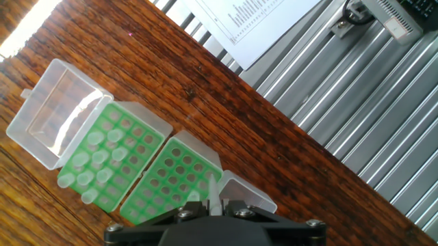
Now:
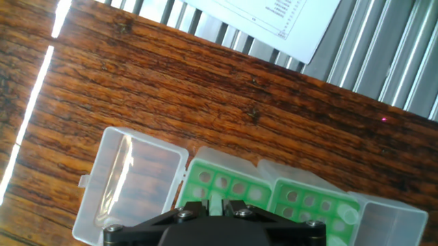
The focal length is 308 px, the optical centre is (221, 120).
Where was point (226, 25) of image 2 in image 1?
[193, 16]
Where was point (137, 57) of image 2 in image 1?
[114, 14]
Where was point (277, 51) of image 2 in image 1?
[225, 52]
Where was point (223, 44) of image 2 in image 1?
[185, 30]
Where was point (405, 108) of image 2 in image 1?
[308, 132]
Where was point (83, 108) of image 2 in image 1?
[58, 39]
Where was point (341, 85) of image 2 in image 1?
[264, 96]
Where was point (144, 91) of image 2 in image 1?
[109, 43]
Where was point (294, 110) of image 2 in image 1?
[222, 102]
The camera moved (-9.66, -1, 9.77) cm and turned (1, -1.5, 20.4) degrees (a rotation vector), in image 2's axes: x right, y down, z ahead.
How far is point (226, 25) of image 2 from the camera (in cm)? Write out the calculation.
Same point in image 1: (193, 16)
Lens distortion: small
With the camera's turn undone = (193, 16) rotated by (-1, 1.5, -20.4) degrees = (168, 37)
Parallax in x = 168 − 226 = -58 px
Pixels from centre = 168 − 221 = -53 px
Depth = (focal length × move right − pixels from centre × move ahead) / parallax = (308 × (-9.66) − (-53) × 9.77) / (-58) = (-2975.28 − (-517.81)) / (-58) = -2457.47 / (-58) = 42.4 cm
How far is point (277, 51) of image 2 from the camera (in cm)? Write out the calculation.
Same point in image 1: (225, 52)
Lens distortion: small
With the camera's turn undone = (225, 52) rotated by (-1, 1.5, -20.4) degrees = (210, 59)
Parallax in x = 210 − 277 = -67 px
Pixels from centre = 210 − 221 = -11 px
Depth = (focal length × move right − pixels from centre × move ahead) / parallax = (308 × (-9.66) − (-11) × 9.77) / (-67) = (-2975.28 − (-107.47)) / (-67) = -2867.81 / (-67) = 42.8 cm
